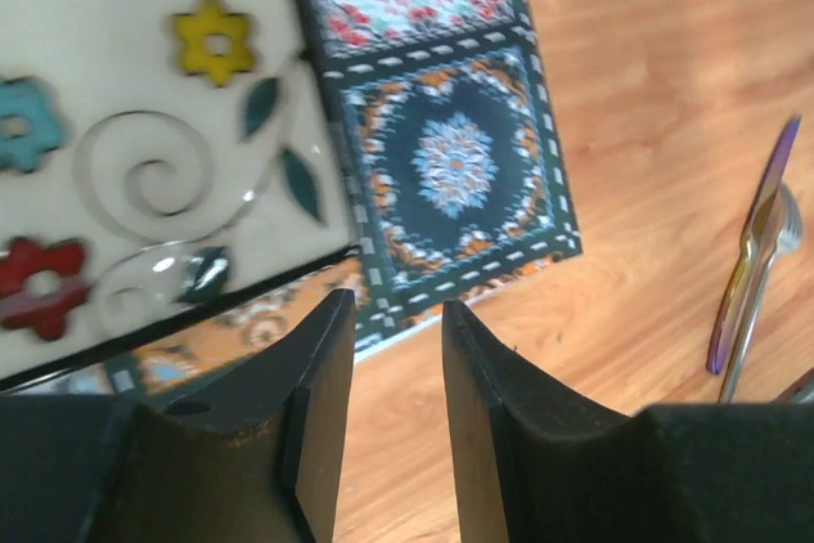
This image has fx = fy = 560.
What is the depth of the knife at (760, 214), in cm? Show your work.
Real size ≈ 21.3 cm
Opposite edges: (710, 371), (793, 116)
Size in pixels = √((793 − 710)² + (371 − 116)²) = 268 px
Depth = focal length × real size ÷ size in pixels = 560 × 21.3 ÷ 268 = 44.5 cm
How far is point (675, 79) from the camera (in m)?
0.370
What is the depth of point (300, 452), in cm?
7.1
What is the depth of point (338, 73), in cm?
25.8
